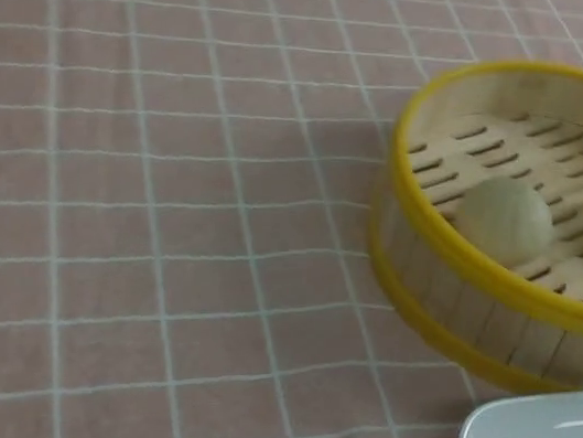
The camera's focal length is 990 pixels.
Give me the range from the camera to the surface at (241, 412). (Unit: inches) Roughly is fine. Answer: ~18 inches.
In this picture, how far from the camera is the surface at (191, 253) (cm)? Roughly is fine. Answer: ~52 centimeters.
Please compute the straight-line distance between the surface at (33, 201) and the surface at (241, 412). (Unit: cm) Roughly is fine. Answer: ~16 centimeters.
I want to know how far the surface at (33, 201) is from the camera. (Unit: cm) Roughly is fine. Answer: ~53 centimeters.
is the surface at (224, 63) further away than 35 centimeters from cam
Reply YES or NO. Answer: YES.
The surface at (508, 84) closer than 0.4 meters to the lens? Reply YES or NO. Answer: NO.
